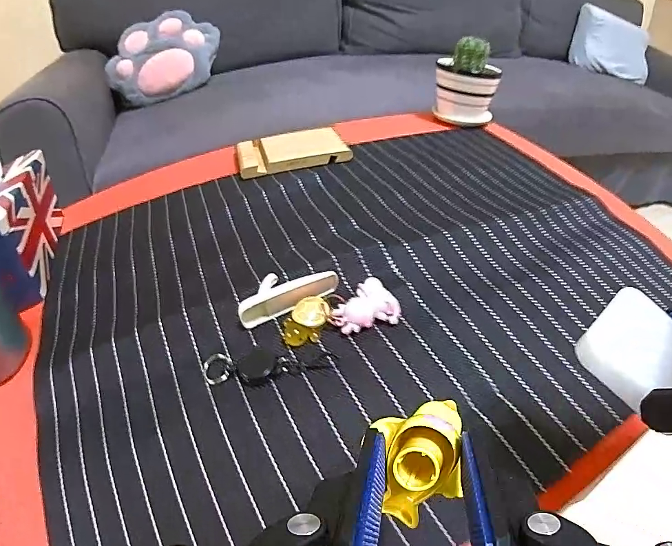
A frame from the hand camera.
Query: Distance between the striped mat near (487, 259) and the lid near (637, 348) please
I need it in inches.
Result: 8.5 inches
Query: Distance between the surface at (334, 416) and the yellow toy near (421, 460) please
I need it in inches.
Result: 5.1 inches
Query: Distance between the pink toy near (373, 307) and the surface at (326, 75) please
I need it in inches.
Result: 32.1 inches
Query: Distance between the surface at (206, 532) and the surface at (541, 84) please
I need it in inches.
Result: 45.9 inches
Query: Distance between the surface at (418, 147) and the surface at (257, 349) please
I need it in inches.
Result: 14.1 inches
Query: In this picture, how far from the camera is the pink toy near (373, 307) in inches?
Result: 11.3 inches
